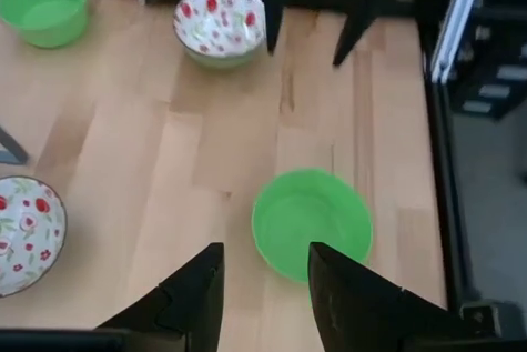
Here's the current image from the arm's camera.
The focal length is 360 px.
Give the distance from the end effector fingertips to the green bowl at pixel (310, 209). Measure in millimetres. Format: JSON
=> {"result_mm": 313}
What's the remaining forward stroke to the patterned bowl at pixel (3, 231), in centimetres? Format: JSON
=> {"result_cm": 25.4}
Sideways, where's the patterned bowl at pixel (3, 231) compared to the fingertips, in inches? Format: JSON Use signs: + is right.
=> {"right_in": -9.8}
